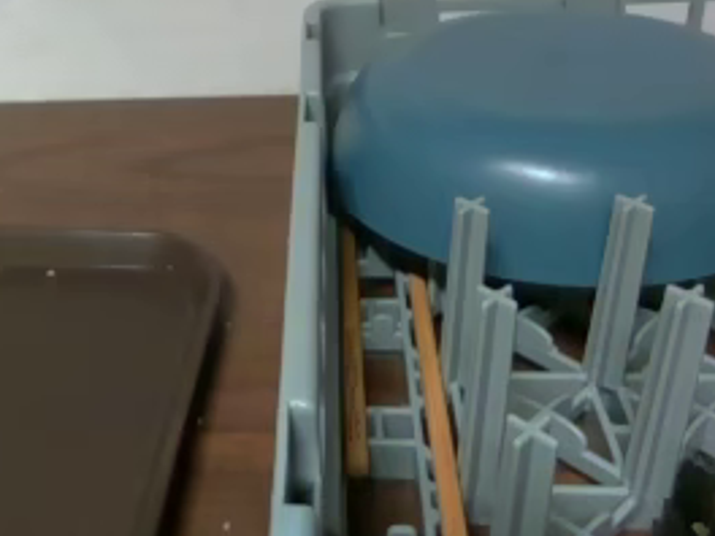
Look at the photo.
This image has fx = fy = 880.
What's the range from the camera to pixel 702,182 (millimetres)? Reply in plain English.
Pixel 702,182 appears at a camera distance of 328 mm.
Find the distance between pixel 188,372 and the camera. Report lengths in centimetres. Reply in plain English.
Pixel 188,372 sits 35.3 cm from the camera.
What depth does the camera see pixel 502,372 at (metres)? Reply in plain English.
From the viewpoint of this photo, pixel 502,372 is 0.272 m away.
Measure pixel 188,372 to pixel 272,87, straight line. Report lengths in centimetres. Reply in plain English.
A string stretched from pixel 188,372 to pixel 272,87 would measure 28.9 cm.
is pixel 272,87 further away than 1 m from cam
no
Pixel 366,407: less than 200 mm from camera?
no
